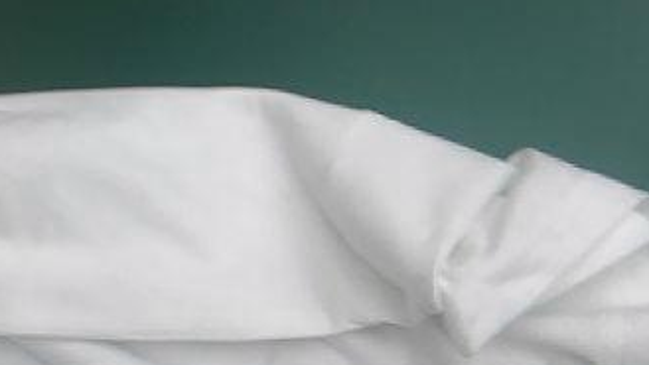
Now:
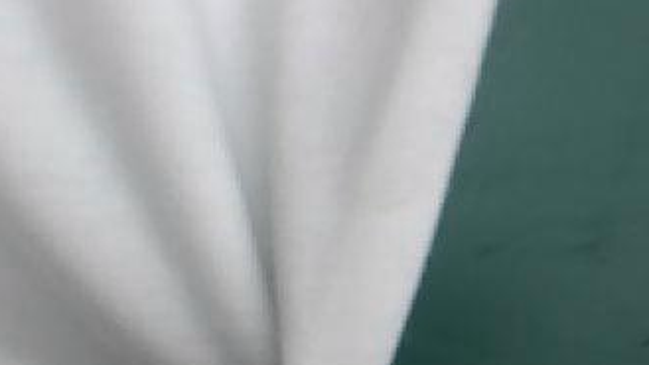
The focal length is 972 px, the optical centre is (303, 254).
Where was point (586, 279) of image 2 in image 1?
out of view
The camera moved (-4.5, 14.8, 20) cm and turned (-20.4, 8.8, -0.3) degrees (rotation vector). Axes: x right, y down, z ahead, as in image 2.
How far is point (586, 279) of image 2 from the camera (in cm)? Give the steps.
In image 1: out of view, so can't triangulate
Depth by eye ≈ 19.4 cm
